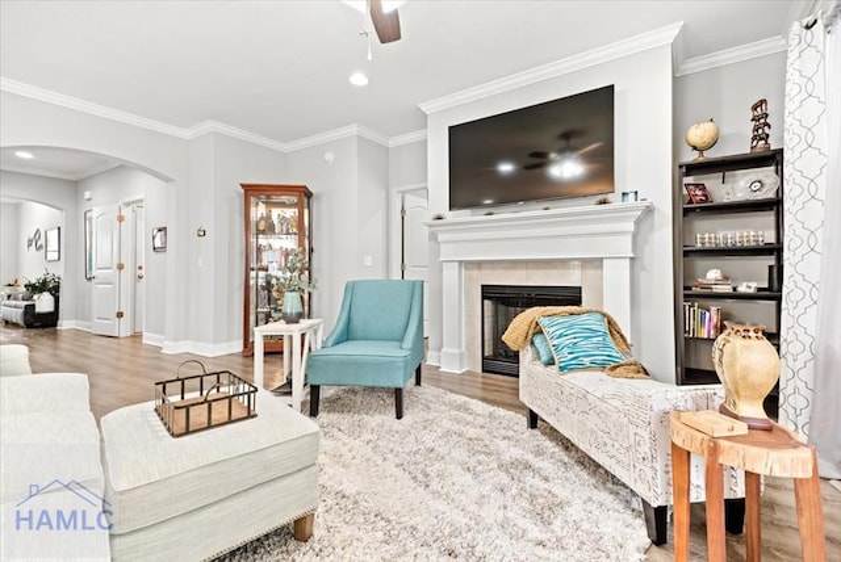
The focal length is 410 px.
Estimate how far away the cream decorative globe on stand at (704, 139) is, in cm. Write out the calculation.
Opposite edges: (687, 145), (718, 126)
True size ~ 26.8 cm
Apparent size = sqrt((718 - 687)**2 + (145 - 126)**2) = 36 px
Distance = focal length * true size / apparent size = 410 * 26.8 / 36 = 305.2 cm
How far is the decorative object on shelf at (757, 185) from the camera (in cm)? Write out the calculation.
Opposite edges: (734, 186), (779, 184)
True size ~ 32.8 cm
Apparent size = sqrt((779 - 734)**2 + (186 - 184)**2) = 45 px
Distance = focal length * true size / apparent size = 410 * 32.8 / 45 = 298.8 cm
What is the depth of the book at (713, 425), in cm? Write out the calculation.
Opposite edges: (681, 411), (742, 435)
True size ~ 17.9 cm
Apparent size = sqrt((742 - 681)**2 + (435 - 411)**2) = 66 px
Distance = focal length * true size / apparent size = 410 * 17.9 / 66 = 111.2 cm
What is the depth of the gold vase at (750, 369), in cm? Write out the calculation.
Opposite edges: (751, 324), (751, 428)
True size ~ 28.9 cm
Apparent size = 428 - 324 = 104 px
Distance = focal length * true size / apparent size = 410 * 28.9 / 104 = 113.9 cm
